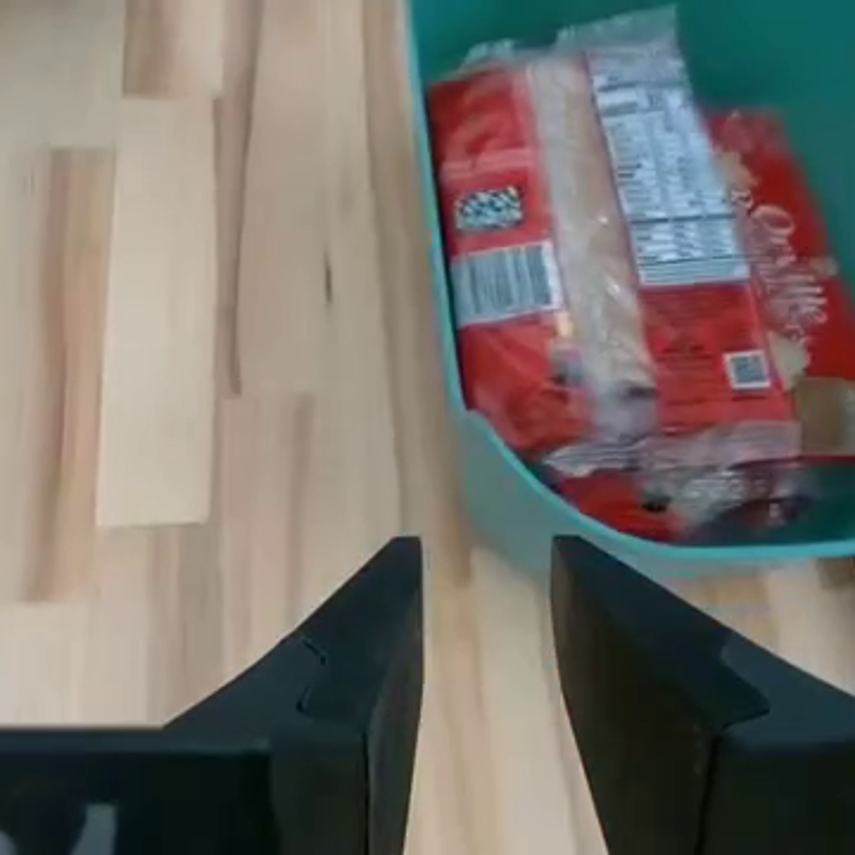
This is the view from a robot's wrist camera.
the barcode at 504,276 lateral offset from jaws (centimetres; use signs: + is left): -1.6
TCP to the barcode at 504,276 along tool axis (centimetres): 16.4
